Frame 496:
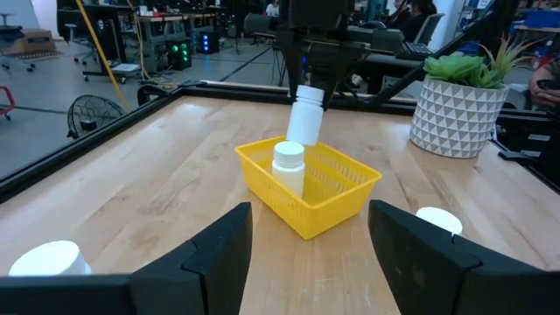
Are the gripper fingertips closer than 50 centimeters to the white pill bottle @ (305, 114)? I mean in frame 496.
yes
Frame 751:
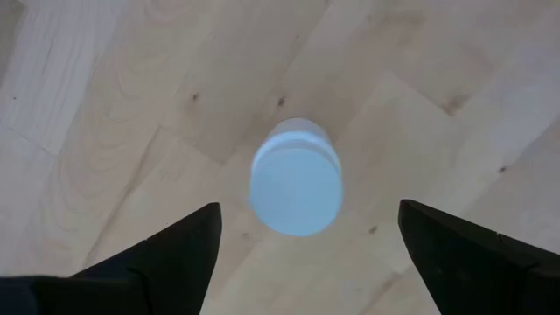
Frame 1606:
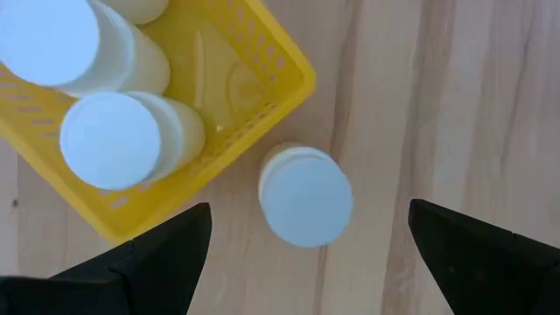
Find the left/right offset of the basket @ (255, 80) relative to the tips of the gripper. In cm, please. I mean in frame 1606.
left by 3
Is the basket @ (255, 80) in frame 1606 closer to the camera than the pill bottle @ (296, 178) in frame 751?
no
